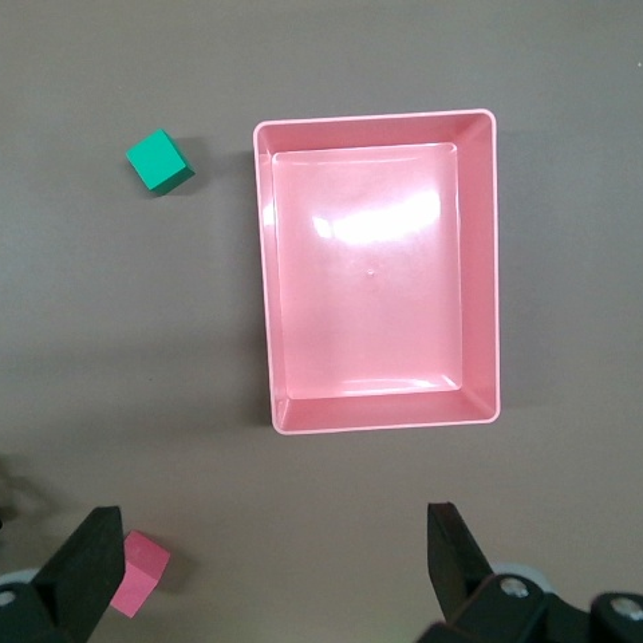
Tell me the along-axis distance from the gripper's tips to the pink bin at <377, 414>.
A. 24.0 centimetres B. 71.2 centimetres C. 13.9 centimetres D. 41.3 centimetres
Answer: D
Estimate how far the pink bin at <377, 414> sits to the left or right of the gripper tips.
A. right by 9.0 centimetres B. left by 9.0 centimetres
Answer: A
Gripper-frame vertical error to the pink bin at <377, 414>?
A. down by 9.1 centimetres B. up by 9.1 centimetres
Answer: A
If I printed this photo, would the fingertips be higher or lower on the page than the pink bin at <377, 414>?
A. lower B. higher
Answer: A
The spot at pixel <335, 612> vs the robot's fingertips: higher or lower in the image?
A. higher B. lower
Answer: B
